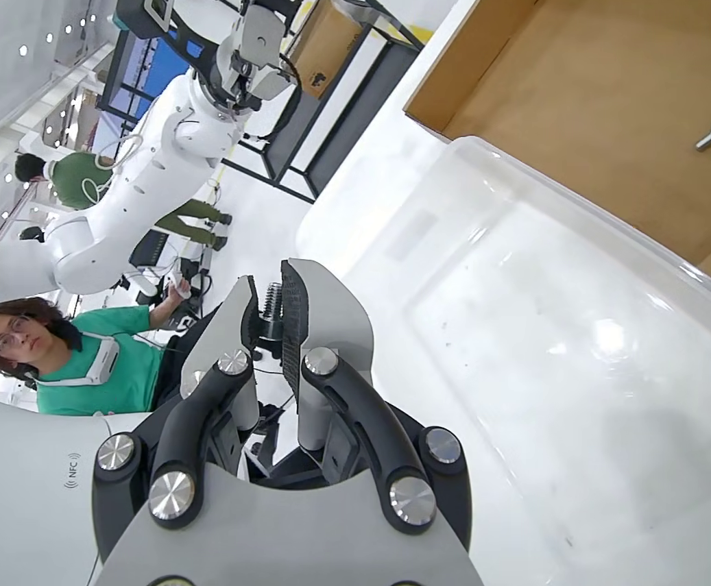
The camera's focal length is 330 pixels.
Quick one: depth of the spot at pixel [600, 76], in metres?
About 0.295 metres
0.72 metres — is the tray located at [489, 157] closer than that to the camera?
Yes
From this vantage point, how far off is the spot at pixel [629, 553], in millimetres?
About 232 millimetres
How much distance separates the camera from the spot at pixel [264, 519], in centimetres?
About 5.7 centimetres
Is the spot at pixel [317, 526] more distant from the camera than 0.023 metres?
Yes
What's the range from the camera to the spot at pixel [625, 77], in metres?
About 0.280 metres
